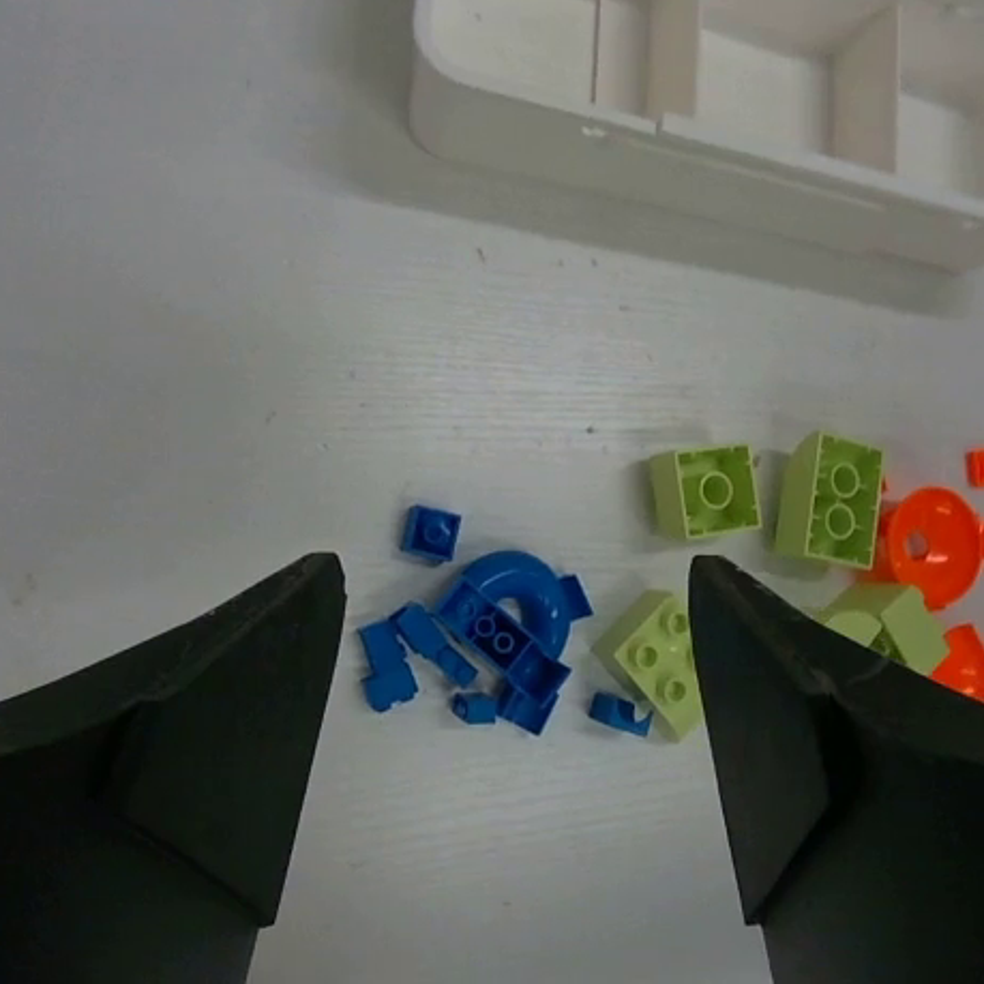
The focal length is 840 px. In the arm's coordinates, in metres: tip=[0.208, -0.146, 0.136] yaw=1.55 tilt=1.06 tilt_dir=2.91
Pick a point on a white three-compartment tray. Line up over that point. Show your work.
White three-compartment tray: at (777, 73)
Going straight down, the gripper lands at: (401, 581)
Offset right in the picture ≈ 0.147 m
Offset up in the picture ≈ 0.206 m
Picture right, in the arm's axes = (cos(yaw), sin(yaw)) = (cos(1.55), sin(1.55)) = (0.021, 1.000)
Picture up, in the arm's axes = (-sin(yaw), cos(yaw)) = (-1.000, 0.021)
Move = offset right × picture right + offset up × picture up = 0.147 × (0.021, 1.000) + 0.206 × (-1.000, 0.021) = (-0.203, 0.151) m
Goal = tip + move = (0.208, -0.146) + (-0.203, 0.151) = (0.005, 0.005) m
Length of the move = √((-0.203)² + 0.151²) = 0.253 m
Lined up already (within 0.02 m)? 0.253 ≥ 0.02, so no
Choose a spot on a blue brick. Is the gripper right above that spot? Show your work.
Blue brick: at (429, 528)
Going straight down, the gripper lands at: (401, 581)
Offset right in the picture ≈ 0.008 m
Offset up in the picture ≈ 0.017 m
Picture right, in the arm's axes = (cos(yaw), sin(yaw)) = (cos(1.55), sin(1.55)) = (0.021, 1.000)
Picture up, in the arm's axes = (-sin(yaw), cos(yaw)) = (-1.000, 0.021)
Move = offset right × picture right + offset up × picture up = 0.008 × (0.021, 1.000) + 0.017 × (-1.000, 0.021) = (-0.017, 0.008) m
Goal = tip + move = (0.208, -0.146) + (-0.017, 0.008) = (0.191, -0.138) m
Length of the move = √((-0.017)² + 0.008²) = 0.019 m
Lined up (within 0.02 m)? 0.019 < 0.02, so yes
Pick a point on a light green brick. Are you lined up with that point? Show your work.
Light green brick: at (706, 489)
Going straight down, the gripper lands at: (401, 581)
Offset right in the picture ≈ 0.107 m
Offset up in the picture ≈ 0.032 m
Picture right, in the arm's axes = (cos(yaw), sin(yaw)) = (cos(1.55), sin(1.55)) = (0.021, 1.000)
Picture up, in the arm's axes = (-sin(yaw), cos(yaw)) = (-1.000, 0.021)
Move = offset right × picture right + offset up × picture up = 0.107 × (0.021, 1.000) + 0.032 × (-1.000, 0.021) = (-0.030, 0.108) m
Goal = tip + move = (0.208, -0.146) + (-0.030, 0.108) = (0.178, -0.038) m
Length of the move = √((-0.030)² + 0.108²) = 0.112 m
Lined up (within 0.02 m)? 0.112 ≥ 0.02, so no
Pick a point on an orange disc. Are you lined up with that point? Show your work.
Orange disc: at (929, 532)
Going straight down, the gripper lands at: (401, 581)
Offset right in the picture ≈ 0.212 m
Offset up in the picture ≈ 0.019 m
Picture right, in the arm's axes = (cos(yaw), sin(yaw)) = (cos(1.55), sin(1.55)) = (0.021, 1.000)
Picture up, in the arm's axes = (-sin(yaw), cos(yaw)) = (-1.000, 0.021)
Move = offset right × picture right + offset up × picture up = 0.212 × (0.021, 1.000) + 0.019 × (-1.000, 0.021) = (-0.015, 0.212) m
Goal = tip + move = (0.208, -0.146) + (-0.015, 0.212) = (0.193, 0.066) m
Length of the move = √((-0.015)² + 0.212²) = 0.213 m
Lined up (within 0.02 m)? 0.213 ≥ 0.02, so no
